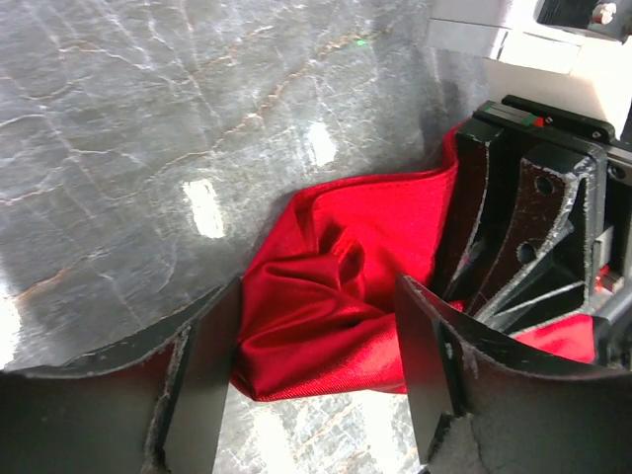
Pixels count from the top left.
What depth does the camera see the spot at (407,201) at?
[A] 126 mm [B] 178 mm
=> [B] 178 mm
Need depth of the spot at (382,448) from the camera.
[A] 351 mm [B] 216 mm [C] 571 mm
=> [B] 216 mm
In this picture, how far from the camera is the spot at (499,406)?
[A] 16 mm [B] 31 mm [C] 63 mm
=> [C] 63 mm
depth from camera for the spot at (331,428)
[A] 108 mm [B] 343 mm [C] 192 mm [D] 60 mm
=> [C] 192 mm
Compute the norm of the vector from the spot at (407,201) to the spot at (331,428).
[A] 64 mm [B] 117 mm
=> [B] 117 mm
